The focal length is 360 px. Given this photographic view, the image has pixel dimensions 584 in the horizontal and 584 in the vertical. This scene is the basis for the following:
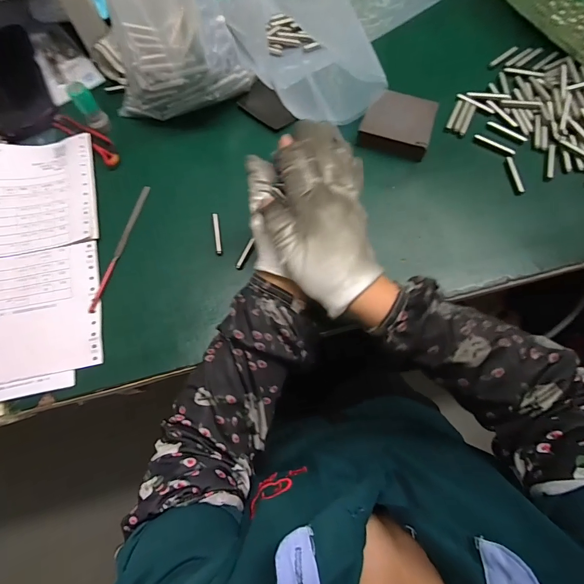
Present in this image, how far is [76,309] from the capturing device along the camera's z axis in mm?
374

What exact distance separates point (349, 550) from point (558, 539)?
0.377 feet

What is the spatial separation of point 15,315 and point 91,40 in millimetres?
353

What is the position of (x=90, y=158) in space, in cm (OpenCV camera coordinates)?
(-23.9, -15.8, 42.2)

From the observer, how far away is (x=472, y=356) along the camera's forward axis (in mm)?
262

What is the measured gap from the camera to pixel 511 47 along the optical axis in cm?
47.9

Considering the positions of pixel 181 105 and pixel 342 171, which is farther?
pixel 181 105

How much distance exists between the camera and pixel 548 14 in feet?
1.532

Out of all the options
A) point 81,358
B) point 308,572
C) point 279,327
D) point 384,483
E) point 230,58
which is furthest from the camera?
point 230,58

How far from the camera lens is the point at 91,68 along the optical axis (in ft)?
1.572

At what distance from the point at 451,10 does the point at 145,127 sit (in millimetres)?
471

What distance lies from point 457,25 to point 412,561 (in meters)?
0.639

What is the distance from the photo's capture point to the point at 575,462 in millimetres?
220

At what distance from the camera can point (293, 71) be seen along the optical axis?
0.467 metres

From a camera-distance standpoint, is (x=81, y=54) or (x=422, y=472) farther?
(x=81, y=54)

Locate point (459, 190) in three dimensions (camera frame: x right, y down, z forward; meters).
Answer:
(0.196, -0.118, 0.416)

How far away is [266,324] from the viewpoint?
300mm

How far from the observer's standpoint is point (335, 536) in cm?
19.9

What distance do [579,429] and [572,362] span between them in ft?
0.169

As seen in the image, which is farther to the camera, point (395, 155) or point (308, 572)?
point (395, 155)

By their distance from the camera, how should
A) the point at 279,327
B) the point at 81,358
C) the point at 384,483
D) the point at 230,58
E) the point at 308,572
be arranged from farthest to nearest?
the point at 230,58 > the point at 81,358 > the point at 279,327 > the point at 384,483 > the point at 308,572

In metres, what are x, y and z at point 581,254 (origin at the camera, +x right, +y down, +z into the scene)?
(0.328, -0.043, 0.404)

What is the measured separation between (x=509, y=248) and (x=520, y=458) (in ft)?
0.742
